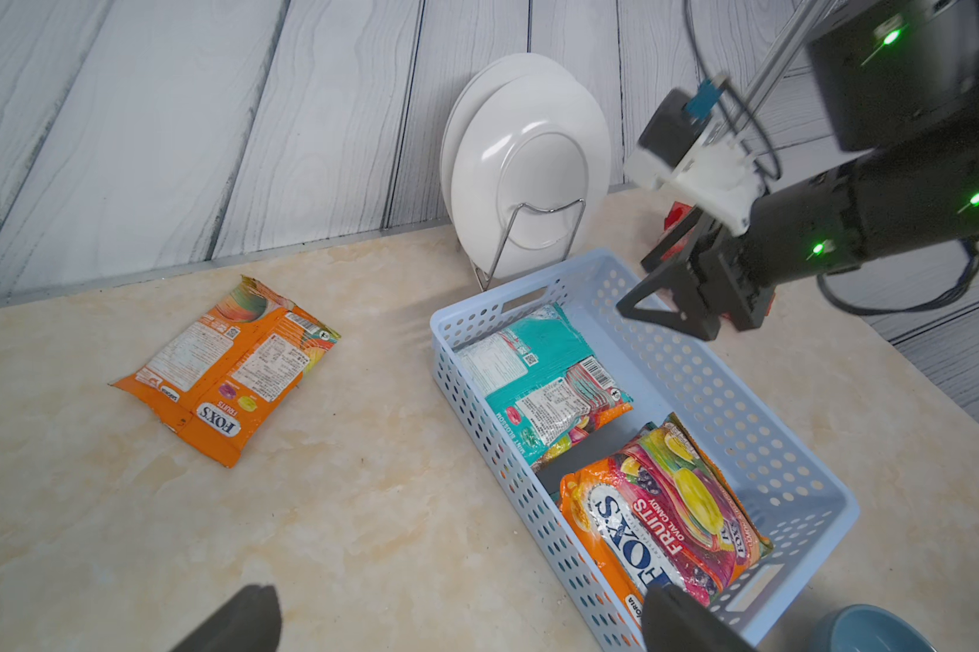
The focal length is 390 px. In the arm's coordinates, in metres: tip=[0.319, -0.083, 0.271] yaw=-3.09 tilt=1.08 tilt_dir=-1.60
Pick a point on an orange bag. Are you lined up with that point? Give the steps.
Orange bag: at (233, 371)
Spot straight below the gripper: (400, 640)
Offset right in the image ≈ -0.176 m
Offset up in the image ≈ 0.201 m
Image right, in the arm's axes = (cos(yaw), sin(yaw)) = (cos(-3.09), sin(-3.09)) = (-0.999, -0.052)
Image up, in the arm's axes = (-sin(yaw), cos(yaw)) = (0.052, -0.999)
Move = offset right × image right + offset up × image up = -0.176 × (-0.999, -0.052) + 0.201 × (0.052, -0.999) = (0.186, -0.192) m
New position = tip + move = (0.319, -0.083) + (0.186, -0.192) = (0.505, -0.275) m
Length of the move = √(0.186² + (-0.192)²) = 0.267 m
Lined up (within 0.02 m)? 0.267 ≥ 0.02, so no
